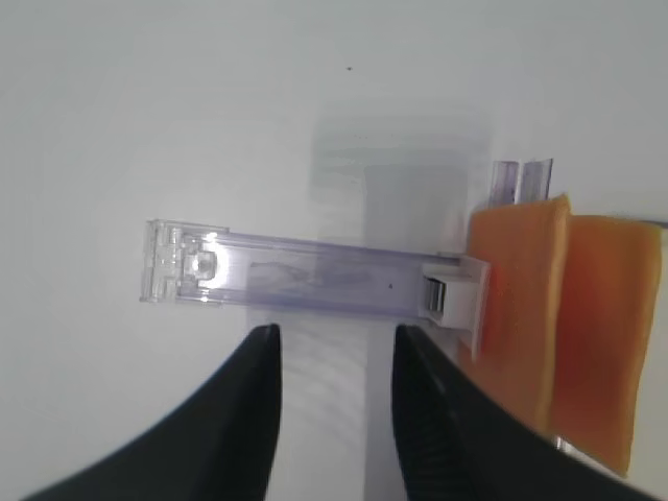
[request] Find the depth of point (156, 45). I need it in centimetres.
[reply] I'd estimate 24.3 cm.
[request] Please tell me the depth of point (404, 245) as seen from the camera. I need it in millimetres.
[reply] Roughly 254 mm from the viewpoint.
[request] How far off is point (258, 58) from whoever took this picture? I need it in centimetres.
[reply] It's roughly 24.6 cm from the lens.
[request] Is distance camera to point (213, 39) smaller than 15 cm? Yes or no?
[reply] No
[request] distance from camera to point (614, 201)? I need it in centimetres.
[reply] I'd estimate 25.9 cm.
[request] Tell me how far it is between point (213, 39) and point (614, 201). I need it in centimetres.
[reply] approx 21.3 cm
